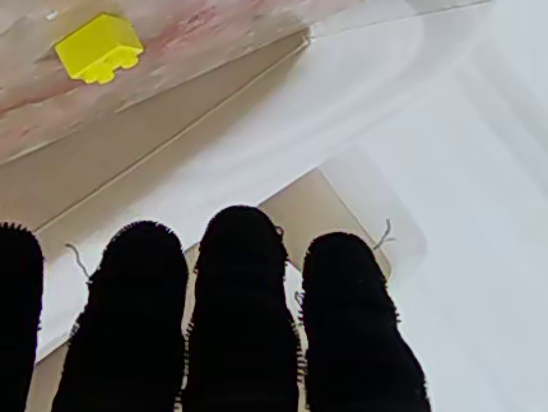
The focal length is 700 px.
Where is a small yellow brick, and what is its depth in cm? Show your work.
Location: (98, 50)
Edges: (66, 71), (133, 29)
Size in the image = sqrt((133 - 66)**2 + (71 - 29)**2) = 79 px
Physical size ~ 4.0 cm
Distance = focal length * physical size / size in the image = 700 * 4.0 / 79 = 35.4 cm
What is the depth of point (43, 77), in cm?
38.0
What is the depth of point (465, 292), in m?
0.64
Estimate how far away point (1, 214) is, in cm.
51.6
